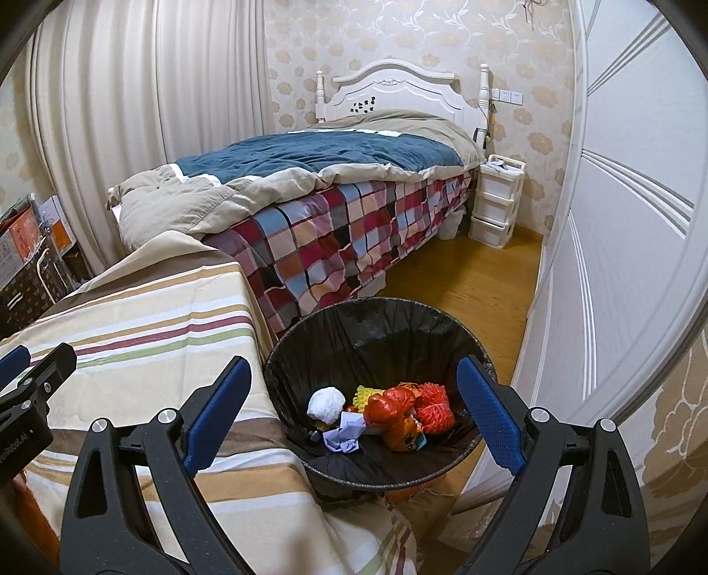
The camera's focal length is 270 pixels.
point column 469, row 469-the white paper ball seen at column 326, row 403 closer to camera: the white paper ball seen at column 326, row 403
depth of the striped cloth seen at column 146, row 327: 25.0 cm
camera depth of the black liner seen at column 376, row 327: 39.5 cm
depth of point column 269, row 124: 213.8 cm
